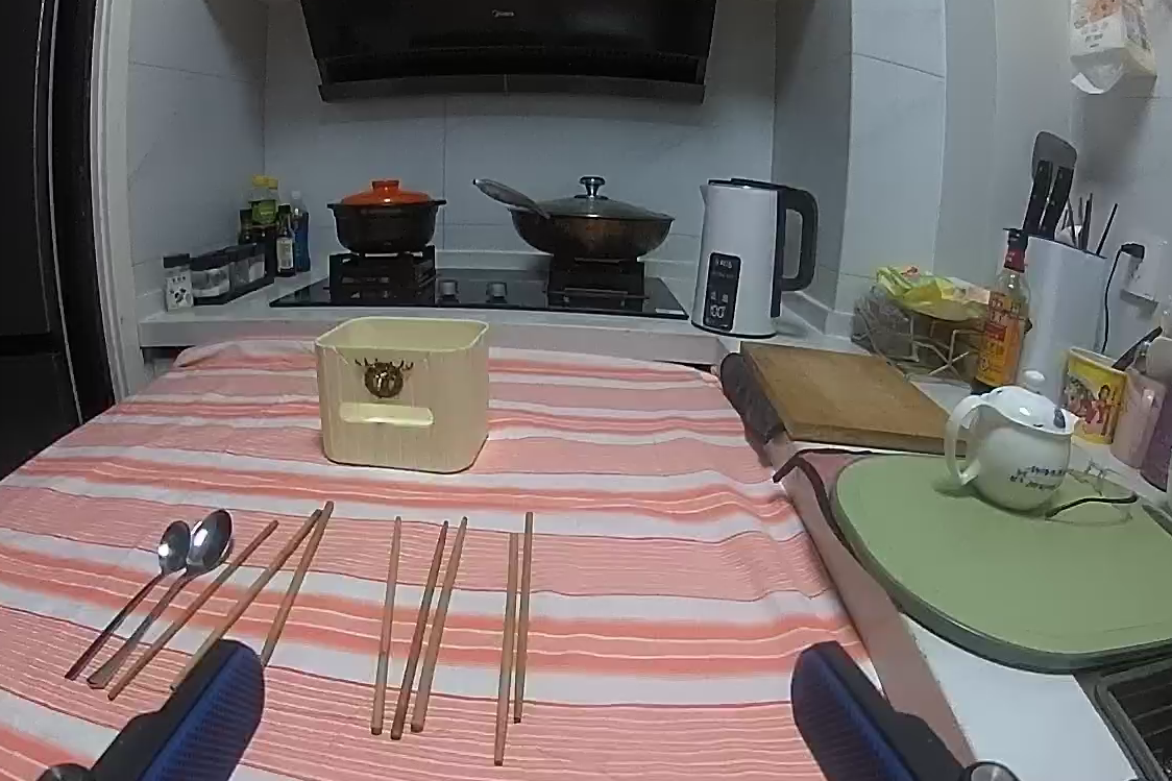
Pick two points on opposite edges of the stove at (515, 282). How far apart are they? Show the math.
True span ≈ 68.8 cm
Opposite edges: (329, 276), (667, 287)
Span in pixels = sqrt((667 - 329)^2 + (287 - 276)^2) = 338 px
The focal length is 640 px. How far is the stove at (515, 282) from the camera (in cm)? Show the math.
Depth = focal length * true span / span in pixels = 640 * 68.8 / 338 = 130.3 cm
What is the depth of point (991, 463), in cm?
41.0
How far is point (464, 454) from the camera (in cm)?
63.3
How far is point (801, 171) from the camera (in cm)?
113.3
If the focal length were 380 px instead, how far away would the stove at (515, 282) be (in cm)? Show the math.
Depth = focal length * true span / span in pixels = 380 * 68.8 / 338 = 77.3 cm
